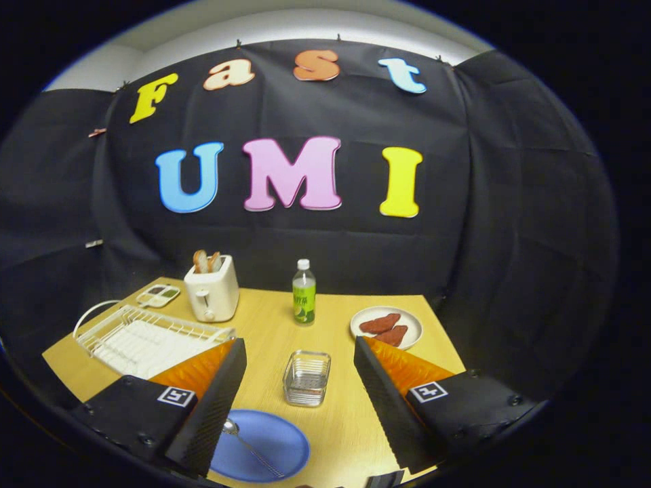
depth from camera for the white dish rack located at <146, 339>
Round it. Tell me briefly.
Depth: 15 inches.

depth from camera for the white toaster located at <211, 291>
Round it. Tell me briefly.
Depth: 20 inches.

depth from camera for the small tray located at <158, 295>
Round it. Tell me briefly.
Depth: 24 inches.

depth from camera for the bottle located at <304, 293>
Round it. Tell me briefly.
Depth: 21 inches.

depth from camera for the white plate located at <359, 318>
Round it. Tell me briefly.
Depth: 23 inches.

depth from camera for the spot at <312, 335>
Round it. Tell me briefly.
Depth: 21 inches.

Of the spot at <331, 388> and the spot at <123, 258>, which has the smaller depth? Tell me briefly.
Going with the spot at <331, 388>.

